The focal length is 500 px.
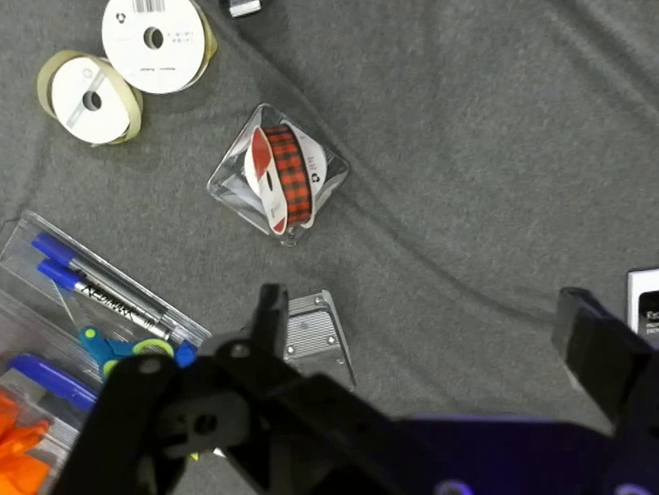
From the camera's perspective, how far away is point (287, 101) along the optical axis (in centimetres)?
50.6

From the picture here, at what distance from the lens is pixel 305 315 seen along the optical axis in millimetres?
573

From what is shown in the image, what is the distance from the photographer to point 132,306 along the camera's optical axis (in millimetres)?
572

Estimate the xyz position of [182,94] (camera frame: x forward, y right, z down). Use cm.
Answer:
(51.2, -14.8, -15.5)

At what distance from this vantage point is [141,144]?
532 mm

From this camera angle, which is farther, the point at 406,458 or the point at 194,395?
the point at 194,395

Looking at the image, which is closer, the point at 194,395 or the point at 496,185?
the point at 194,395

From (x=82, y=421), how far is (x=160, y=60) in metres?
0.42

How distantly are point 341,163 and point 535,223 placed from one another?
21.2cm

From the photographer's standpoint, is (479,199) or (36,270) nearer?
(479,199)

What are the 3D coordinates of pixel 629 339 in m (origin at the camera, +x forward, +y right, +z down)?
(0.126, 0.076, 0.023)

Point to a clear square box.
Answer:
[234, 191]

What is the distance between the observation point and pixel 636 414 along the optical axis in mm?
89

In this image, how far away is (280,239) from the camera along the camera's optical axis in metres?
0.55

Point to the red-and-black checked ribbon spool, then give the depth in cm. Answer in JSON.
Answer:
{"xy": [293, 174], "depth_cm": 40.9}

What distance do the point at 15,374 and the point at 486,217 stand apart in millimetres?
566

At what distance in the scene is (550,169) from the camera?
0.51 meters

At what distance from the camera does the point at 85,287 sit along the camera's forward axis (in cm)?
56.6

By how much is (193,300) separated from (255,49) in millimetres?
284
